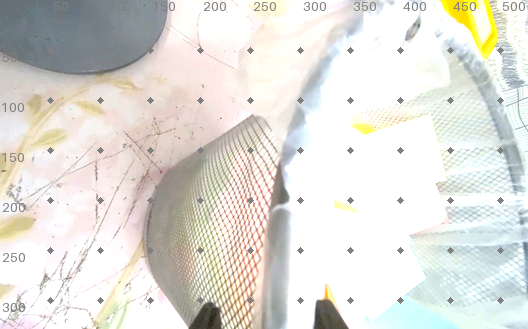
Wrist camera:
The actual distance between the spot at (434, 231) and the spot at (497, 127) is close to 9.4 centimetres.
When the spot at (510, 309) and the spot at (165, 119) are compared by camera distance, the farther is the spot at (165, 119).
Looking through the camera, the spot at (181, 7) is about 34.0 centimetres away.
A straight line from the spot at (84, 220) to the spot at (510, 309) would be 36.8 centimetres long.
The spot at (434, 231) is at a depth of 23.5 centimetres.
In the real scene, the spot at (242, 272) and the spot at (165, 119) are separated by 23.2 centimetres, point to point.
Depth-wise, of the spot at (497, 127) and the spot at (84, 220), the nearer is the spot at (497, 127).
